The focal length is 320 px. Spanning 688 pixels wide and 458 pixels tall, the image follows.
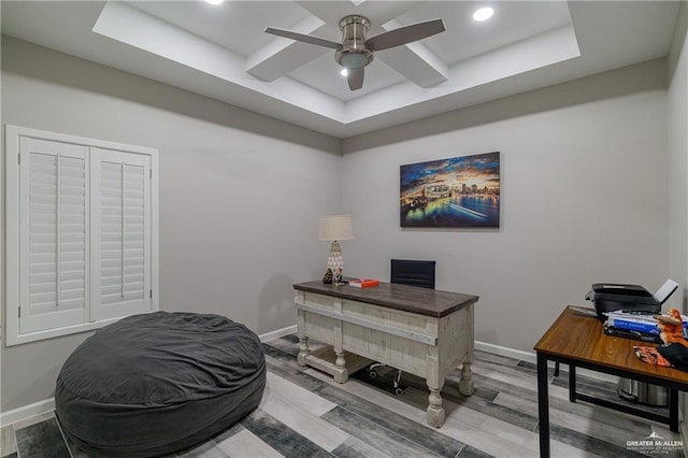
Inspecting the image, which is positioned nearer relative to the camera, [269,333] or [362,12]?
[362,12]

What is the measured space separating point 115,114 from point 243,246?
171 centimetres

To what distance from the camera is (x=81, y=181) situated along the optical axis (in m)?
2.59

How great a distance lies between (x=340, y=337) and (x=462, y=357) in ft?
3.29

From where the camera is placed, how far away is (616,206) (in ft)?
9.14

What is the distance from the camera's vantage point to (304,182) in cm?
441

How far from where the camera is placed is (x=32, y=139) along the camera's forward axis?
7.86 ft

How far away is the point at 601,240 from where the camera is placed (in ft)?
9.36

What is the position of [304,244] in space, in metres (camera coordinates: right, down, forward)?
(-0.53, 0.21, 4.41)

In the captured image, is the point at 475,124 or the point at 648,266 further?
the point at 475,124

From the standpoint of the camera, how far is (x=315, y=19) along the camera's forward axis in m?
2.50

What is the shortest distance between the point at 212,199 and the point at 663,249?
409 centimetres

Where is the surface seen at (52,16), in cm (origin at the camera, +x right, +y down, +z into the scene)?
(-192, -140, 213)

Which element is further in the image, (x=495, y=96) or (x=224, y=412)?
(x=495, y=96)

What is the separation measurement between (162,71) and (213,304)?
2281 mm

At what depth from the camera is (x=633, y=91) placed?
8.89 ft

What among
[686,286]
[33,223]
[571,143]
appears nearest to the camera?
[686,286]

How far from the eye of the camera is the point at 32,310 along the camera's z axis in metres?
2.39

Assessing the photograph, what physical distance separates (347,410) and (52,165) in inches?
114

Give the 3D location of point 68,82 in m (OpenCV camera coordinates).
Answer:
(-2.19, -1.16, 2.57)

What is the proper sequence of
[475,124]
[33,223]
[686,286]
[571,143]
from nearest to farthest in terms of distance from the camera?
[686,286], [33,223], [571,143], [475,124]

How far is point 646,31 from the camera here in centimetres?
224

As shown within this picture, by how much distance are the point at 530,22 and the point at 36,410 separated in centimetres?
482
